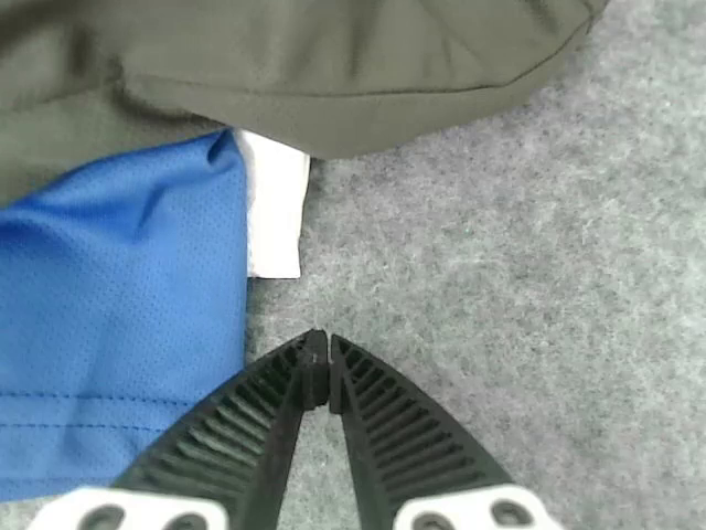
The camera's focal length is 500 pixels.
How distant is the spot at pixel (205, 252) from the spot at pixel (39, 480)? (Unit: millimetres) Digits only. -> 69
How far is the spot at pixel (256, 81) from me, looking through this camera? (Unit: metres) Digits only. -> 0.124
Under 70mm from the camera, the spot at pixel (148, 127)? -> no
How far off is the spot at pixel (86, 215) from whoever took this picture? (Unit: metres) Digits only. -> 0.126
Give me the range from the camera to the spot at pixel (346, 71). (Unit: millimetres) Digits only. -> 126
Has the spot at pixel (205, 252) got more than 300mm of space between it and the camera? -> no
